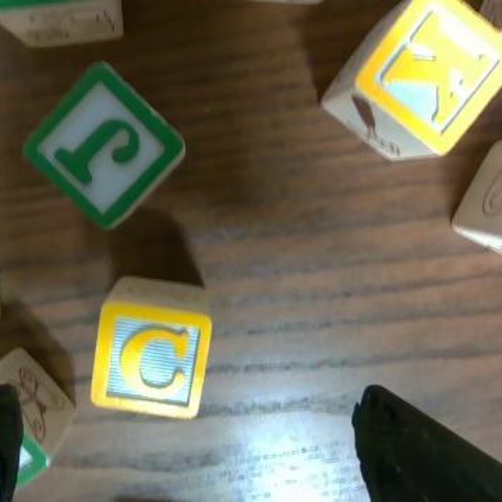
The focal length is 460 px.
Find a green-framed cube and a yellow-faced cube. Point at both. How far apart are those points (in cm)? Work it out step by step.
Green-framed cube: at (105, 147), depth ≈ 11.1 cm
Yellow-faced cube: at (155, 332), depth ≈ 11.9 cm
Difference in the image plane ≈ 4.8 cm
Depth difference = 11.9 − 11.1 = 0.8 cm
Total distance = √(difference in the image plane² + depth difference²) = √(4.8² + 0.8²) = 4.9 cm
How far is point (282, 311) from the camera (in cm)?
14.9
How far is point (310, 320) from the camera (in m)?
0.150
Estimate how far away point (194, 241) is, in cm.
14.6
